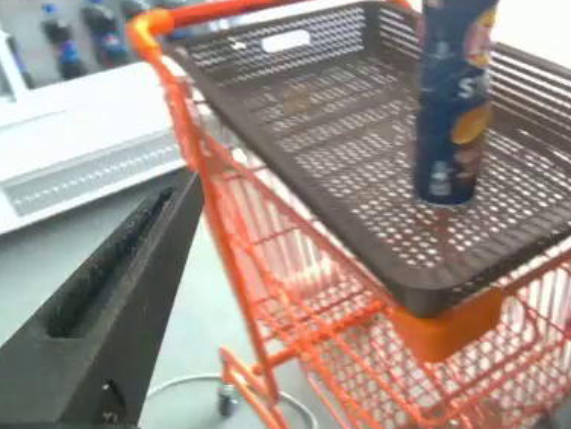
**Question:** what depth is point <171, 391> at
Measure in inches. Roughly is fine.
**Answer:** 46

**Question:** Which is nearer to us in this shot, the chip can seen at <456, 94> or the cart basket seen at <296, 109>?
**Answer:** chip can

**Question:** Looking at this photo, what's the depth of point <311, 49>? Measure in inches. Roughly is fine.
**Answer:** 29

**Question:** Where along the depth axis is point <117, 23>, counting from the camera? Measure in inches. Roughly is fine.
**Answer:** 65

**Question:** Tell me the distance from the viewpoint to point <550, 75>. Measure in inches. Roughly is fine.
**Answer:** 21

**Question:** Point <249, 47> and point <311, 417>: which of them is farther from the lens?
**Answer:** point <311, 417>

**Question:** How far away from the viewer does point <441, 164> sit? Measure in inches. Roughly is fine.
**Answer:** 18

